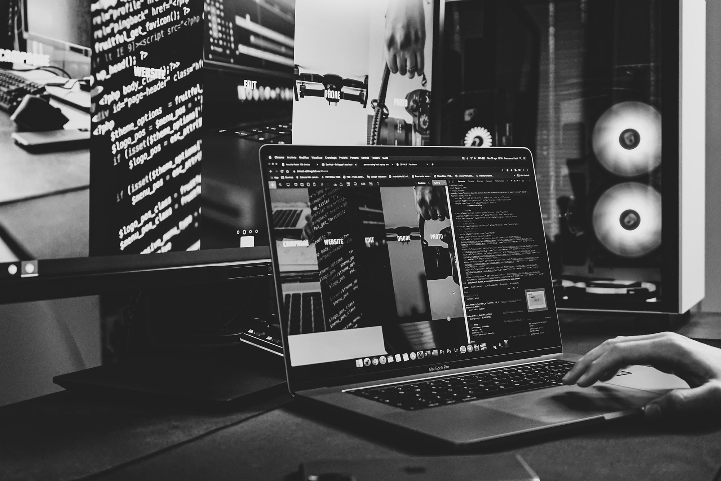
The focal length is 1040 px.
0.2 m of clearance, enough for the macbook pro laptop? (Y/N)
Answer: N
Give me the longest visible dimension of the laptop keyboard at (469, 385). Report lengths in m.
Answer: Around 0.234 m, longest side.
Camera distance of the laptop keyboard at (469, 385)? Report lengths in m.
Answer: About 1.089 m.
